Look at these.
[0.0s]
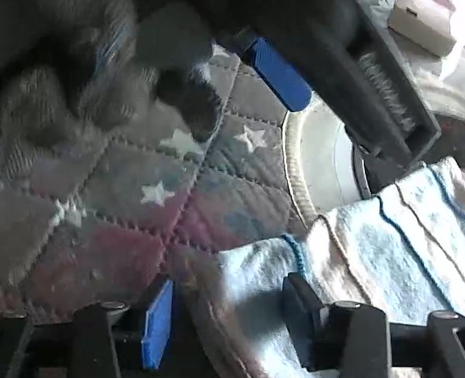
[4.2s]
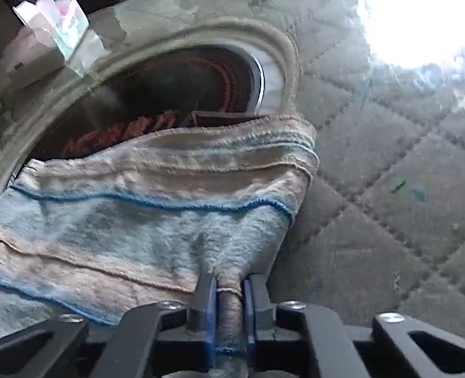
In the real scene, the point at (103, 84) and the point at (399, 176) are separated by 0.319m, point to point.
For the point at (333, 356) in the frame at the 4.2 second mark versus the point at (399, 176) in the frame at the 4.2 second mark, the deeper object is the point at (399, 176) in the frame at the 4.2 second mark.
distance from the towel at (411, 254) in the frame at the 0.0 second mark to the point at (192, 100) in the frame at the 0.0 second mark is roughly 0.124m
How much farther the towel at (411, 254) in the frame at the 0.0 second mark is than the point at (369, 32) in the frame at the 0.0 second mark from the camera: 0.076m.
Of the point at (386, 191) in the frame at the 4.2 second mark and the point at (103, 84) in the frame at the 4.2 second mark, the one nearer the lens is the point at (386, 191) in the frame at the 4.2 second mark.
